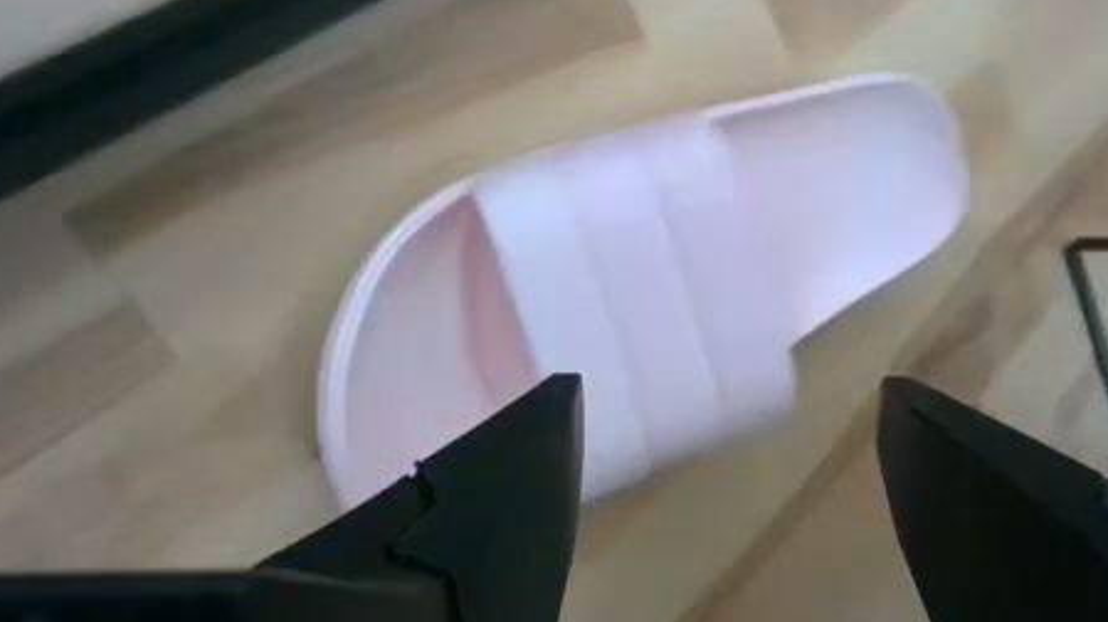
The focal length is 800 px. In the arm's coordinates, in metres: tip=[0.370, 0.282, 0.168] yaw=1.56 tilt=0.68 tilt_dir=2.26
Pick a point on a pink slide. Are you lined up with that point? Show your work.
Pink slide: pixel (635, 262)
Spot straight below the gripper: (453, 368)
Error right in the image ≈ 0.043 m
Error up in the image ≈ 0.028 m
Image right, in the arm's axes = (cos(yaw), sin(yaw)) = (cos(1.56), sin(1.56)) = (0.011, 1.000)
Image up, in the arm's axes = (-sin(yaw), cos(yaw)) = (-1.000, 0.011)
Move = error right × image right + error up × image up = 0.043 × (0.011, 1.000) + 0.028 × (-1.000, 0.011) = (-0.028, 0.043) m
New position = tip + move = (0.370, 0.282) + (-0.028, 0.043) = (0.342, 0.325) m
Length of the move = √((-0.028)² + 0.043²) = 0.051 m
Lined up (within 0.02 m)? 0.051 ≥ 0.02, so no
